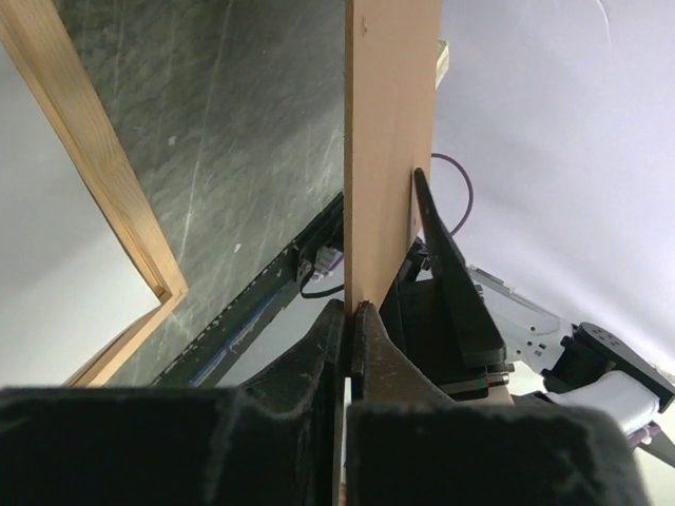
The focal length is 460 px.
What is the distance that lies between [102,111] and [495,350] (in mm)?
217

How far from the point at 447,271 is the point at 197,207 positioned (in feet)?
0.664

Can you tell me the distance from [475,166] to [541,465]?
82.0 cm

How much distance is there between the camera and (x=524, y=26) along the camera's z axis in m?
0.619

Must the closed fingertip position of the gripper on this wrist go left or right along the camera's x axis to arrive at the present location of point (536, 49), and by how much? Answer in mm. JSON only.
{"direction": "right", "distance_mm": 279}

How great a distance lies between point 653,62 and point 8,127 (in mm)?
687

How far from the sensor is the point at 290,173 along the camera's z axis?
46.6 cm

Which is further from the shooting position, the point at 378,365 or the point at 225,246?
the point at 225,246

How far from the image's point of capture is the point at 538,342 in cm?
52.0

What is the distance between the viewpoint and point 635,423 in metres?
0.403

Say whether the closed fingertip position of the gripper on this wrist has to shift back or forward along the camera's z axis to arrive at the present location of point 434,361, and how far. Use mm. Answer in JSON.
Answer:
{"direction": "forward", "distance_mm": 88}

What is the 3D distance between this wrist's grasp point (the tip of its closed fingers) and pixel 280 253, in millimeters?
403

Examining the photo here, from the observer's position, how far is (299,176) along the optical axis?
484mm

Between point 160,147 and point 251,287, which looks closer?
point 160,147

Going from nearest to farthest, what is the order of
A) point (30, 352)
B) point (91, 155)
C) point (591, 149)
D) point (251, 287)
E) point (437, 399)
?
point (437, 399) < point (91, 155) < point (30, 352) < point (251, 287) < point (591, 149)

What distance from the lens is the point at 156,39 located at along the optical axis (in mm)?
248

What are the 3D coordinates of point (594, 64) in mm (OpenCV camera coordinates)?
(354, -260, 599)

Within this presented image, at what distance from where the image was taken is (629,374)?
1.490ft

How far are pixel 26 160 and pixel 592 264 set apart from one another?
83.1 cm

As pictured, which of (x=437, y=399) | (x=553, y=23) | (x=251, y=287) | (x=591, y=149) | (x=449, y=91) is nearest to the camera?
(x=437, y=399)

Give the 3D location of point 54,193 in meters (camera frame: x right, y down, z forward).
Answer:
(-0.143, -0.030, 0.240)

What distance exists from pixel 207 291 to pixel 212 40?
0.226m

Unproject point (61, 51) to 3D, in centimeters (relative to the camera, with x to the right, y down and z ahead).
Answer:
(-11.1, -8.2, 19.1)

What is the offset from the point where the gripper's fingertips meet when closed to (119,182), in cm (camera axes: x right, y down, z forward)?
(-12.1, -5.6, 10.3)

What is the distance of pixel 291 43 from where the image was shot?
357 mm

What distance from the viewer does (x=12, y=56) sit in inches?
7.55
